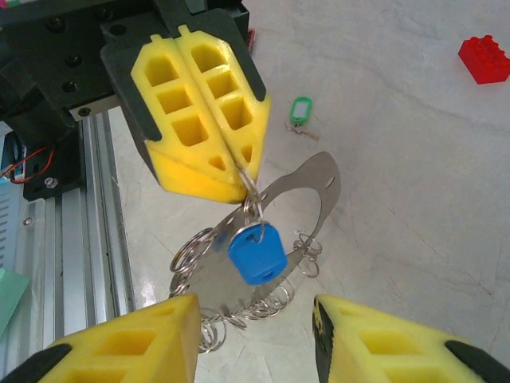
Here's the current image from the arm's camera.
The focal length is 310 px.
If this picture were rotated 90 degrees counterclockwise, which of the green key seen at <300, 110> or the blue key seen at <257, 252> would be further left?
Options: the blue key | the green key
the green key
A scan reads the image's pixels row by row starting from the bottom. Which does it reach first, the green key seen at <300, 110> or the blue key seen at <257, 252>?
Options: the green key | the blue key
the blue key
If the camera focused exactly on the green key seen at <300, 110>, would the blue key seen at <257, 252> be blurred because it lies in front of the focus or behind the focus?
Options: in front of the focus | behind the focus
in front of the focus
